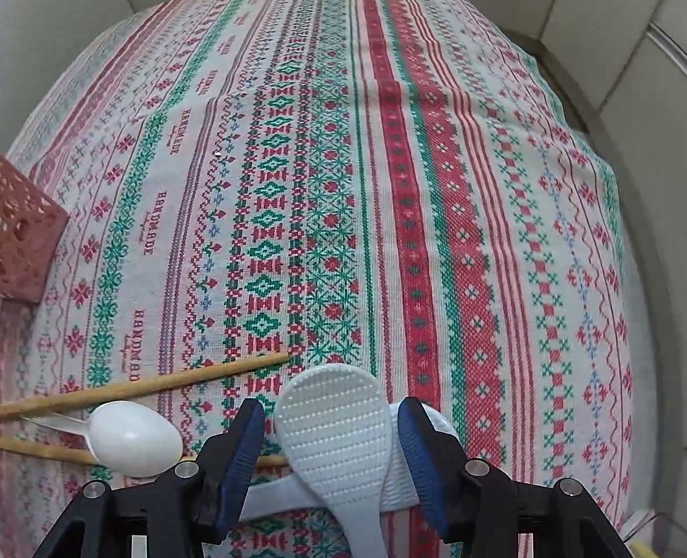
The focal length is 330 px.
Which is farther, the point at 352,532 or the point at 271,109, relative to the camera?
the point at 271,109

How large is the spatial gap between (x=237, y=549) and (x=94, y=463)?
8.8 cm

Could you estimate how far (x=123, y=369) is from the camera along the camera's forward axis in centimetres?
13.4

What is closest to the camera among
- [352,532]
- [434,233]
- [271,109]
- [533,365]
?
[352,532]

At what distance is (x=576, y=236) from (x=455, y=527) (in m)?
0.168

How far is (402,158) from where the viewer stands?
0.172 m

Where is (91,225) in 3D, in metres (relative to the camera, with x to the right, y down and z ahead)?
(-0.160, -0.041, 0.166)

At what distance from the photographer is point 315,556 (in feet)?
0.341

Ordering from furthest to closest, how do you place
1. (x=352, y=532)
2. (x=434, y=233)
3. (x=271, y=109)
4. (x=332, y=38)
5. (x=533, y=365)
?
(x=332, y=38) > (x=271, y=109) > (x=434, y=233) > (x=533, y=365) > (x=352, y=532)

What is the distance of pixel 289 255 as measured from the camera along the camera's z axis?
0.499 feet

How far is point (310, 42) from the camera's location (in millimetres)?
236

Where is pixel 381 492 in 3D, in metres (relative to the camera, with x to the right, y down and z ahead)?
(0.016, 0.082, 0.108)

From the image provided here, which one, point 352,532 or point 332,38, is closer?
point 352,532

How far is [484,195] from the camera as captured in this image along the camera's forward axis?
0.163 metres

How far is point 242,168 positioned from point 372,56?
0.492 ft

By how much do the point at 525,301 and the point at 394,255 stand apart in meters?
0.069

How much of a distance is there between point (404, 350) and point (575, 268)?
10.8cm

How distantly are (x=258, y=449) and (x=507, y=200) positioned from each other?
169 mm

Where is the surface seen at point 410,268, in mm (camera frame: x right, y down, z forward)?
(31, -5, 150)

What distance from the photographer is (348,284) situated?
0.148 metres

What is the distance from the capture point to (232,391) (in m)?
0.131

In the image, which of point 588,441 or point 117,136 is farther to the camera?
point 117,136

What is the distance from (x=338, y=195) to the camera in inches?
6.44
